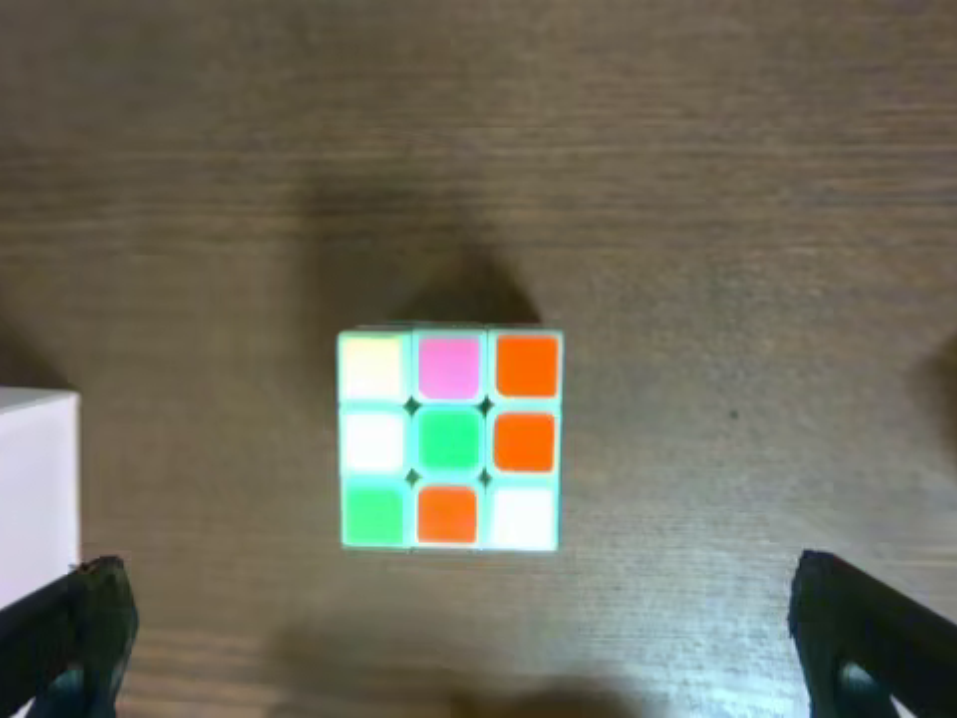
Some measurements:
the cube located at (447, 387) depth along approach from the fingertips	7 cm
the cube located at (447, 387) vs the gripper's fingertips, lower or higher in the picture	higher
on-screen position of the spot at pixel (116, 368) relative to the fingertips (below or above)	above
